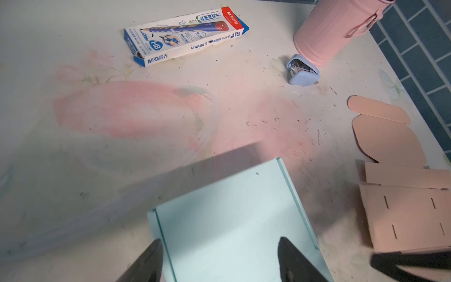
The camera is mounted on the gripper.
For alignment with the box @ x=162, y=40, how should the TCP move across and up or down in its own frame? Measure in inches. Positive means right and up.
(-3.0, 4.8)

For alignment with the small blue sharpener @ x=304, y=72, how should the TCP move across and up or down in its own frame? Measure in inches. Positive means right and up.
(6.0, 3.3)

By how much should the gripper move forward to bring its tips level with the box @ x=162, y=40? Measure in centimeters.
20.5

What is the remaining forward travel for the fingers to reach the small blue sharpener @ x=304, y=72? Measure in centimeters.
24.3

